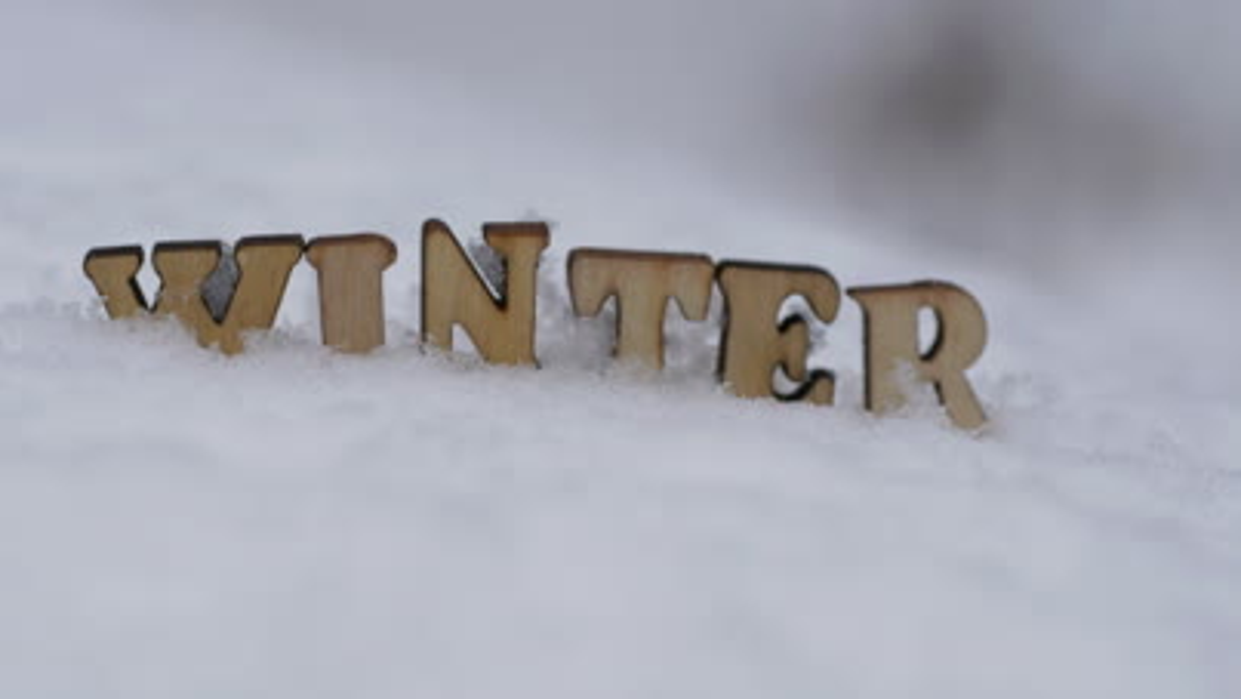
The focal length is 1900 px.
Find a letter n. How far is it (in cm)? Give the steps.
Position in the image: (475, 297)
Endpoints: (485, 229), (491, 361)
Size in the image = sqrt((491 - 485)^2 + (361 - 229)^2) = 132 px
True size: about 1.9 cm
Depth = focal length * true size / size in the image = 1900 * 1.9 / 132 = 27.3 cm
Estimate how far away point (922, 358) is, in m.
0.262
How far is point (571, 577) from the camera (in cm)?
21.0
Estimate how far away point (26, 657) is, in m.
0.195
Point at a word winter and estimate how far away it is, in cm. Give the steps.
Position in the image: (592, 281)
Endpoints: (87, 263), (980, 343)
Size in the image = sqrt((980 - 87)^2 + (343 - 263)^2) = 897 px
True size: about 12.5 cm
Depth = focal length * true size / size in the image = 1900 * 12.5 / 897 = 26.5 cm
